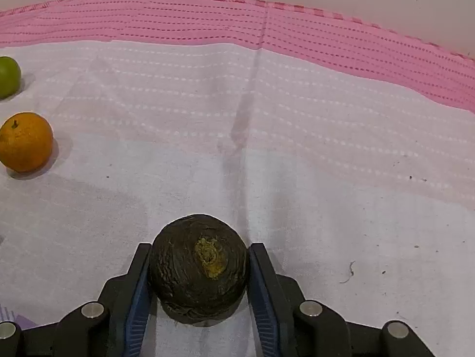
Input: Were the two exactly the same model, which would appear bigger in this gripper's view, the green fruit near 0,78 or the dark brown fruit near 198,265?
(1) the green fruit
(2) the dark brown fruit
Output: (2)
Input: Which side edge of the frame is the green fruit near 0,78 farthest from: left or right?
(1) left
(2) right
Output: (2)
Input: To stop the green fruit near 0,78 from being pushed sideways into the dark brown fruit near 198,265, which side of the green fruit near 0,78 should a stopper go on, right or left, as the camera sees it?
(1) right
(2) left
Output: (1)
